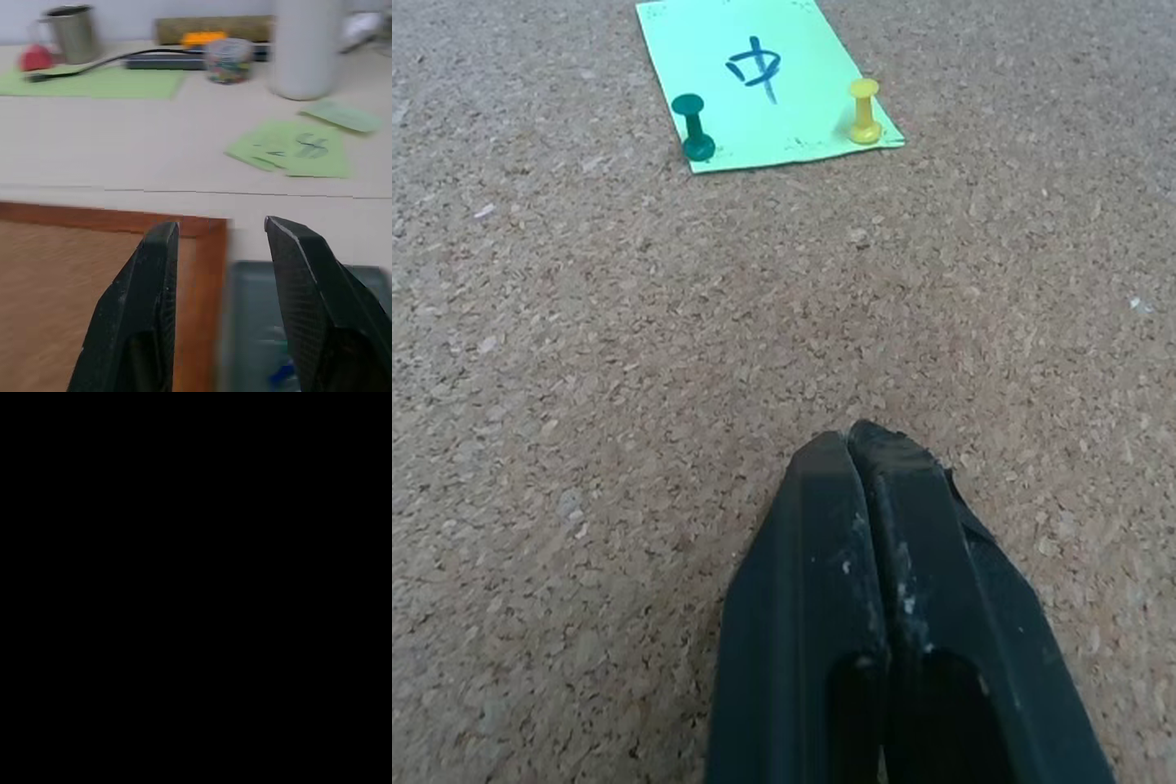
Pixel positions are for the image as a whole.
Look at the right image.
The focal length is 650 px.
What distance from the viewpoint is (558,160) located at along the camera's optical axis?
0.464 feet

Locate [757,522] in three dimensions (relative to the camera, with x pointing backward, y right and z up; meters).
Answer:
(-0.097, -0.004, -0.020)

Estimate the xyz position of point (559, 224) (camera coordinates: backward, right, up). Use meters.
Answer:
(-0.131, -0.045, 0.034)

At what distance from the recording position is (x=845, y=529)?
0.07 metres

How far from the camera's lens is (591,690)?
0.275ft

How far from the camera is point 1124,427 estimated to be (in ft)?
0.36

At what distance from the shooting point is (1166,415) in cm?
11.2

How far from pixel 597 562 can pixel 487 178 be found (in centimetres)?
9.0

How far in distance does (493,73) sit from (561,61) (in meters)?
0.02

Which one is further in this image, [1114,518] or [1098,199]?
[1098,199]

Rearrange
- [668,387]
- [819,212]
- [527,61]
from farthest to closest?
[527,61], [819,212], [668,387]

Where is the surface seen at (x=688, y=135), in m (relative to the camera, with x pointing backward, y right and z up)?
(-0.139, -0.020, 0.055)

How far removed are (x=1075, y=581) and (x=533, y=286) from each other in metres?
0.11

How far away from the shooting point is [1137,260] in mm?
133

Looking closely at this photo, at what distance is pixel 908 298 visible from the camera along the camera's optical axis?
0.406ft

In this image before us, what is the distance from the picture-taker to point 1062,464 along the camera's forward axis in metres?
0.10

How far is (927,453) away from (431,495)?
0.242ft

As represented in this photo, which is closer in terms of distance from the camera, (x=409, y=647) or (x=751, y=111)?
(x=409, y=647)

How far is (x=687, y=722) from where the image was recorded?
8.2 cm

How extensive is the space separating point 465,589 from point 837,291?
8.0 cm

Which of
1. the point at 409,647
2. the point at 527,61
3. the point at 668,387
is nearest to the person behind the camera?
the point at 409,647

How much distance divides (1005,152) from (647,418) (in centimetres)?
10.7

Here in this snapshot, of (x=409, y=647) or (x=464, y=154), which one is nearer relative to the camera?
(x=409, y=647)
